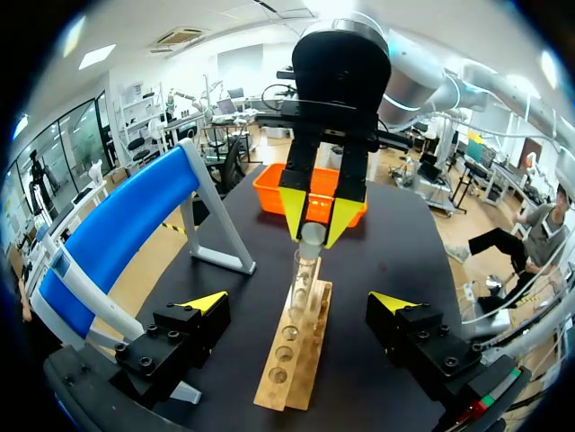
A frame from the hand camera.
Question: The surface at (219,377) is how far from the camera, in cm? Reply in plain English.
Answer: In camera coordinates, the surface at (219,377) has a depth of 21.8 centimeters.

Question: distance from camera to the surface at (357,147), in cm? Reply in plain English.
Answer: In this image, the depth of the surface at (357,147) is roughly 13.8 centimeters.

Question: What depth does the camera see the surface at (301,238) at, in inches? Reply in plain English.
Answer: The surface at (301,238) appears at a camera distance of 5.4 inches.

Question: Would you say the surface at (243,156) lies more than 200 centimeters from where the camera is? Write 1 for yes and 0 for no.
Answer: 1

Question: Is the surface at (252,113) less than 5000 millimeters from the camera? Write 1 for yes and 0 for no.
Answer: 1

